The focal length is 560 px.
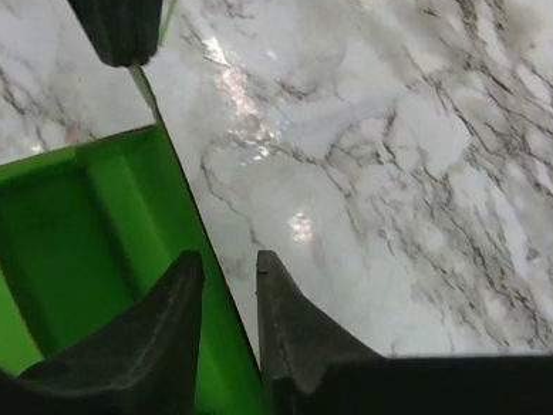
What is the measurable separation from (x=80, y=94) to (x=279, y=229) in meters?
0.12

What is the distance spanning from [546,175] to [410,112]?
0.235ft

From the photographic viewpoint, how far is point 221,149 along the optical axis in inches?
10.83

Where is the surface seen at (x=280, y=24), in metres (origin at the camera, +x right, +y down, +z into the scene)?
(0.002, -0.096, 0.290)

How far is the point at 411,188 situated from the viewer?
272mm

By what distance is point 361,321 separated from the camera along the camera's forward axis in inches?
10.17

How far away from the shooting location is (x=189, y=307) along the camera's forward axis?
0.11 meters

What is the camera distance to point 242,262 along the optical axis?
10.37 inches

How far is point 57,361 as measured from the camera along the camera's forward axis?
0.254ft

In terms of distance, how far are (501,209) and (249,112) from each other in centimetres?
13.0

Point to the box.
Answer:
[56,238]

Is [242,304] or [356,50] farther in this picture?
[356,50]

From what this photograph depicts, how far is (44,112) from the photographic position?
10.96 inches

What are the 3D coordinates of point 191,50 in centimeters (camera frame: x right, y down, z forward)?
(-4.5, -8.2, 28.6)

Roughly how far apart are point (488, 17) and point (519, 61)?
0.093ft

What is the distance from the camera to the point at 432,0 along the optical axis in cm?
29.4

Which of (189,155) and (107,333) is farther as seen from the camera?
(189,155)

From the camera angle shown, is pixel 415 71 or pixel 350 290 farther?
pixel 415 71
